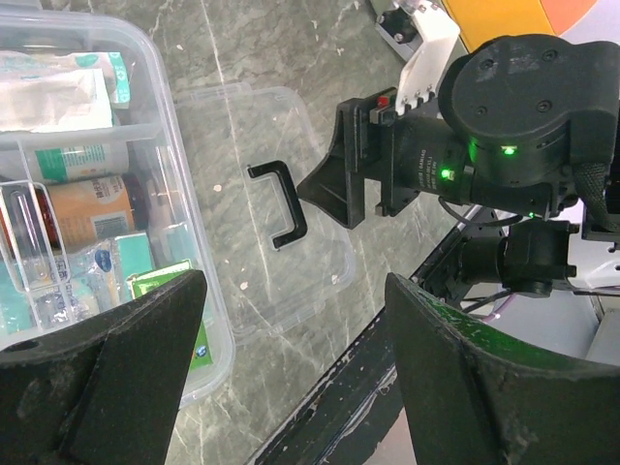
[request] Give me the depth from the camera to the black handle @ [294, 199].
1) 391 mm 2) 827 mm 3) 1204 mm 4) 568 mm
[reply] 1
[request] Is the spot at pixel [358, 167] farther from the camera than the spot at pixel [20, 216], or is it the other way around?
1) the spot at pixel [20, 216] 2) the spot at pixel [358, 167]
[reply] 2
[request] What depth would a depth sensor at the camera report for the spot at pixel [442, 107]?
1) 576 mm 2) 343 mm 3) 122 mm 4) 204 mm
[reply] 4
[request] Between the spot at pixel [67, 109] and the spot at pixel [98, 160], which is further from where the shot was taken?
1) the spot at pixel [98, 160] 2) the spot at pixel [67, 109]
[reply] 1
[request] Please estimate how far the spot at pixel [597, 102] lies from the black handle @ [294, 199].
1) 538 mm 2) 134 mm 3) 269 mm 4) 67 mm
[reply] 3
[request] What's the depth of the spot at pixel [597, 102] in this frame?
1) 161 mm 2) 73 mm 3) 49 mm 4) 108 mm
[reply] 1
